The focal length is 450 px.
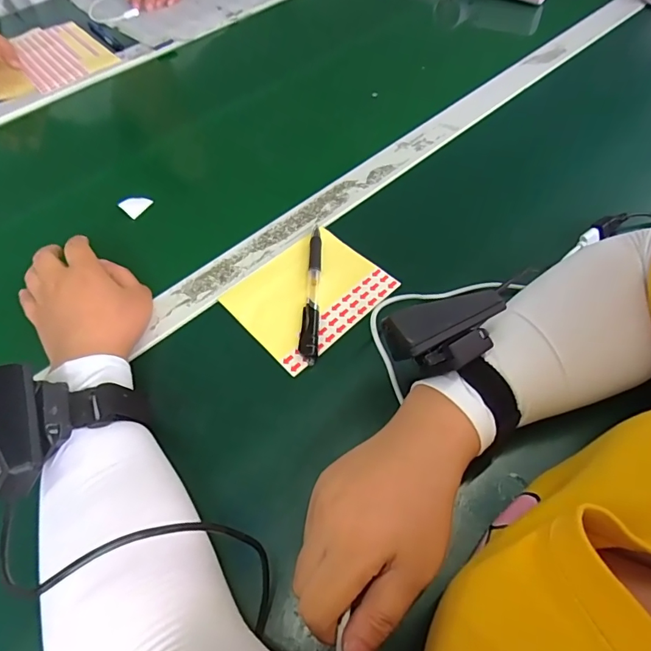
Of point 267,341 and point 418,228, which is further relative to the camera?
point 418,228

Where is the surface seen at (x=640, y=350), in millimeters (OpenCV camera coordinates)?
(194, 14, 284)

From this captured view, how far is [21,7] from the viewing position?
79.1 cm

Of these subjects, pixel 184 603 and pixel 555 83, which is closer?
pixel 184 603

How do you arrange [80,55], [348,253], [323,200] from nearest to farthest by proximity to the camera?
[348,253]
[323,200]
[80,55]

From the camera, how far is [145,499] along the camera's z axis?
9.90 inches

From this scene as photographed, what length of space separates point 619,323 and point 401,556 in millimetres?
190

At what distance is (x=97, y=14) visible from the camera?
2.317 ft

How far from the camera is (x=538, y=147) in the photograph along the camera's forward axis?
56.7 centimetres

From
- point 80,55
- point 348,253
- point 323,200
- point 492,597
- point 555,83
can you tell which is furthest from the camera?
point 80,55

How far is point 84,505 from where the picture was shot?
0.777 ft

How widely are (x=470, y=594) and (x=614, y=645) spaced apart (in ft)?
0.21

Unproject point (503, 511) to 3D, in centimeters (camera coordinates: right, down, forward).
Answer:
(10.6, 11.0, 27.9)

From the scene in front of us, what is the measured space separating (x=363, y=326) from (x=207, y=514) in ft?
0.57

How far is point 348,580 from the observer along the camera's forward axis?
0.746 ft

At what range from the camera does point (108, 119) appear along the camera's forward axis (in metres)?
0.98

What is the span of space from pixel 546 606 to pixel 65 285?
1.120 ft

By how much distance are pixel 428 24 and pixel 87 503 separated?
2.640ft

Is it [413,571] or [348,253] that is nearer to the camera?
[413,571]

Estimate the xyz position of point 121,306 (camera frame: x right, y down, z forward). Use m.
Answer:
(-0.156, -0.016, 0.337)

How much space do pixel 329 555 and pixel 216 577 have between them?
67mm

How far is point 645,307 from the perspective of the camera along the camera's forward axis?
0.28m

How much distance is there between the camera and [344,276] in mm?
387
